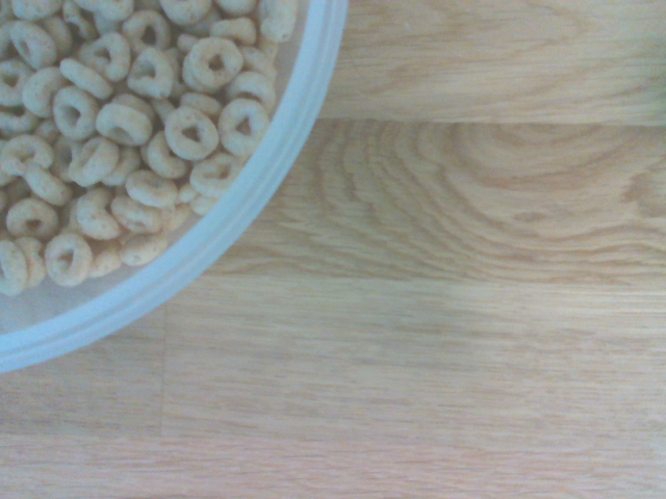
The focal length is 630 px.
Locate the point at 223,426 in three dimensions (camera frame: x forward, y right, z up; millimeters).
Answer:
(190, -33, -55)

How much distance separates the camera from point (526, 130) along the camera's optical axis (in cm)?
19.5

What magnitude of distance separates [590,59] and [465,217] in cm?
6.3

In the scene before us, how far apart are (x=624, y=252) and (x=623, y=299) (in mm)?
14

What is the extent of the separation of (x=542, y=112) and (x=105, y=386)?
157 mm

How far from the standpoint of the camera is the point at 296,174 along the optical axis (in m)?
0.195

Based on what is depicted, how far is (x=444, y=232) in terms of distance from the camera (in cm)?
19.3

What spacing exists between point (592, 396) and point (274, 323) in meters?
0.098

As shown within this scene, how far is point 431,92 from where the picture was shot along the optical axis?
19.7 centimetres

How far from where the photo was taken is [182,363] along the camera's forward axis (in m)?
0.192

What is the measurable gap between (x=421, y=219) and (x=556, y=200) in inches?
1.62

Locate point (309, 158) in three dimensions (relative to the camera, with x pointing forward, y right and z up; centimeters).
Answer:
(19.6, -0.8, 2.7)

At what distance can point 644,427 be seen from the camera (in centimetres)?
18.9

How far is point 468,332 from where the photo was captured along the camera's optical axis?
0.191 meters

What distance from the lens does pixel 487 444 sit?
7.44 inches

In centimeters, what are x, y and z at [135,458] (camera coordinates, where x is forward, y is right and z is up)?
(19.0, -5.9, -6.4)

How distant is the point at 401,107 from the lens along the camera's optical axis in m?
0.196

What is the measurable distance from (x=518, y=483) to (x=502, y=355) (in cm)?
3.8
